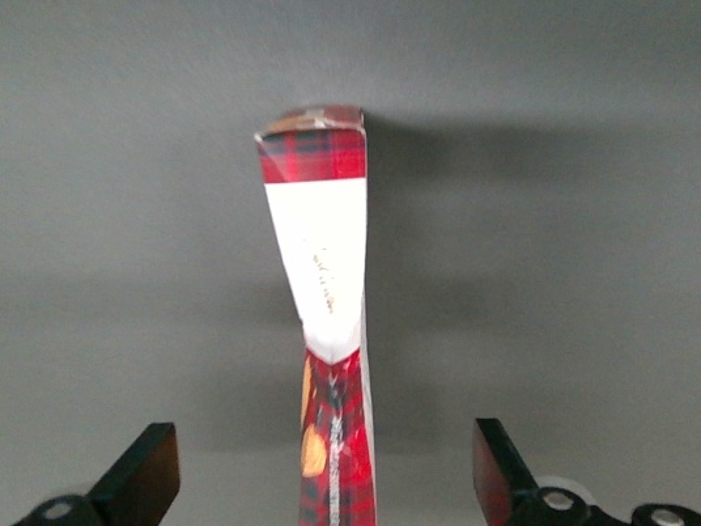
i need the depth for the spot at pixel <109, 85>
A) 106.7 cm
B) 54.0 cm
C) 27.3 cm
C)
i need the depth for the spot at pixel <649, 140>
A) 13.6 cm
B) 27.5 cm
B)
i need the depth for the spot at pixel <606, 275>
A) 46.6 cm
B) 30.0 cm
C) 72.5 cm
B)
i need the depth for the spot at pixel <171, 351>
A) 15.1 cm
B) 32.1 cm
B)
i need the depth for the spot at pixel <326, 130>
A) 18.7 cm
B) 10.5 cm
A)
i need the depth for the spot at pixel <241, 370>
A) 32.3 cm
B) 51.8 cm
A)
